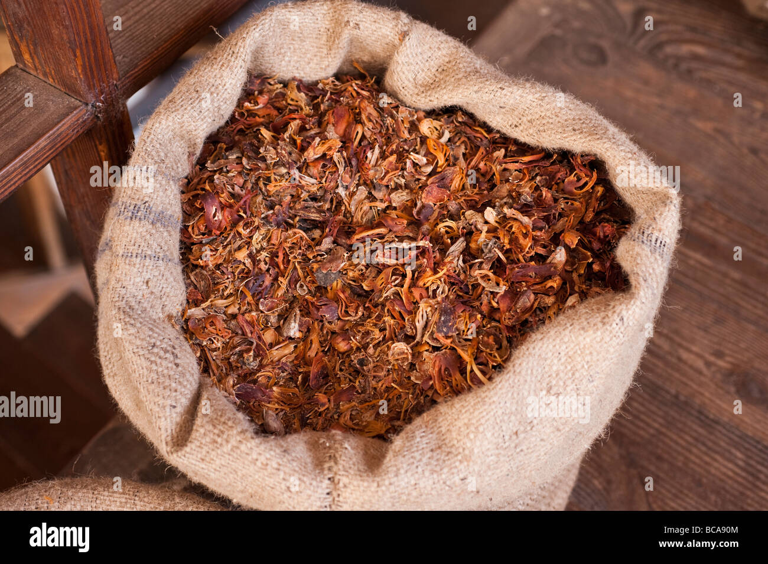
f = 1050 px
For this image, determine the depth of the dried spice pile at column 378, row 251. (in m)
Estimated at 0.778 meters.
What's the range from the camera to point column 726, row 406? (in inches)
Around 37.4 inches.
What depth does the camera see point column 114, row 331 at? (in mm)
Depth: 722 millimeters.
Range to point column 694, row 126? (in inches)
The depth is 43.9 inches.
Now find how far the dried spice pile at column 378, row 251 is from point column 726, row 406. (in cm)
approx 38.1 centimeters
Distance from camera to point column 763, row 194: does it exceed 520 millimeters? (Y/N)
Y
